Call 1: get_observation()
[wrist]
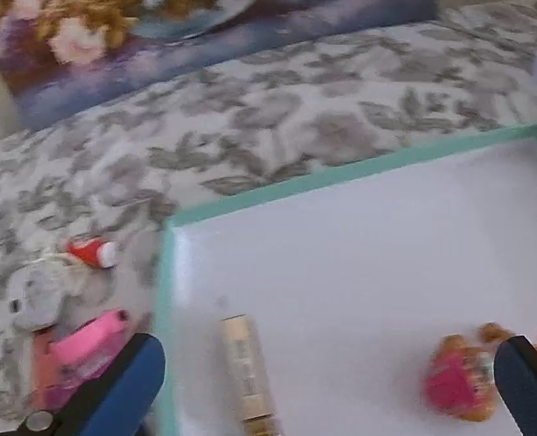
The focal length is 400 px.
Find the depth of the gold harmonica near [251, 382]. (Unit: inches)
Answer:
8.4
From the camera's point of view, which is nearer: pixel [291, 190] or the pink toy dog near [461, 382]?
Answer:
pink toy dog near [461, 382]
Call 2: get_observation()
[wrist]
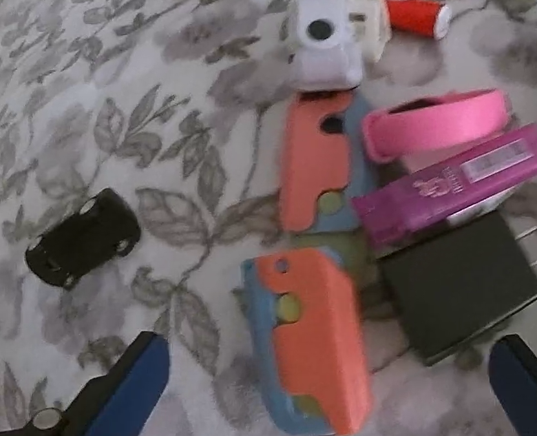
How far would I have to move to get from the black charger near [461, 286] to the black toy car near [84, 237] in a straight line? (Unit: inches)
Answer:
7.1
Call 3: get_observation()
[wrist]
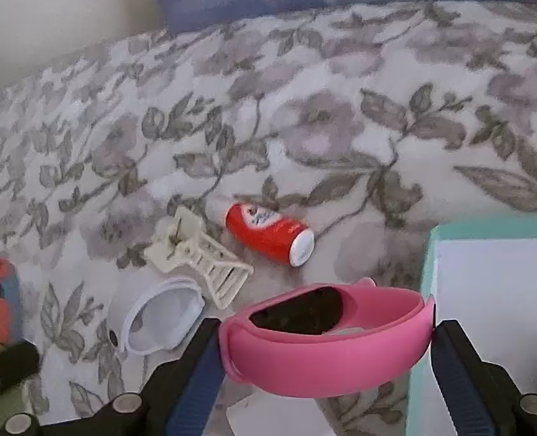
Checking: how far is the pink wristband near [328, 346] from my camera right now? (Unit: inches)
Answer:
3.7
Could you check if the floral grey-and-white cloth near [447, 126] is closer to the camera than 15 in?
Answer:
yes
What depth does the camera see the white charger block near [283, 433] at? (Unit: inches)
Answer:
6.2
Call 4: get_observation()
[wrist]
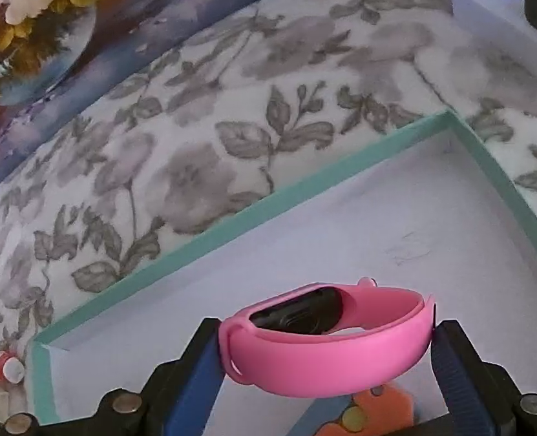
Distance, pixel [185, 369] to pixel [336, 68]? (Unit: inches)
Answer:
8.6
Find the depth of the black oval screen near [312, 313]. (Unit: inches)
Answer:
5.0
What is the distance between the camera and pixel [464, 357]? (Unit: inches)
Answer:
3.2
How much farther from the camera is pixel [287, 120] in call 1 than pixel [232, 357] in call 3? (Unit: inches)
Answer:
10.2
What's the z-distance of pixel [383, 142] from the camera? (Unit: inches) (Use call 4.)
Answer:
6.9
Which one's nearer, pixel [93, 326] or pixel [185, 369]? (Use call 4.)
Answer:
pixel [185, 369]
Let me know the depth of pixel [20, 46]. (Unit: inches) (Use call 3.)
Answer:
23.9
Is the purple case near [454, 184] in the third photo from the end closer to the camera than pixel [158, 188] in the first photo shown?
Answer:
yes
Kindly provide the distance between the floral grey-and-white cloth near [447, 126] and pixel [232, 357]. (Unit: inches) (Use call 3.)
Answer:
8.0
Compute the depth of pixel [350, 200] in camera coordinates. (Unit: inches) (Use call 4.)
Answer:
7.8
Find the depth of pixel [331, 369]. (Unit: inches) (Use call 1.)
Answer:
8.8
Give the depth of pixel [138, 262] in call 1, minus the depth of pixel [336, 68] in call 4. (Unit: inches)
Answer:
2.8
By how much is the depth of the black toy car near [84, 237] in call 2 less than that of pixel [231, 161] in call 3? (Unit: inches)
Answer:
3.6
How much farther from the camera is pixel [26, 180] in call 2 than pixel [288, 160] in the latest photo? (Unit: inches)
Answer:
1.5
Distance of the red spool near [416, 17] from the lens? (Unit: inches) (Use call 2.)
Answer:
7.3
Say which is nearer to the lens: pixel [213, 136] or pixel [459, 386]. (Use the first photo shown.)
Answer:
pixel [459, 386]
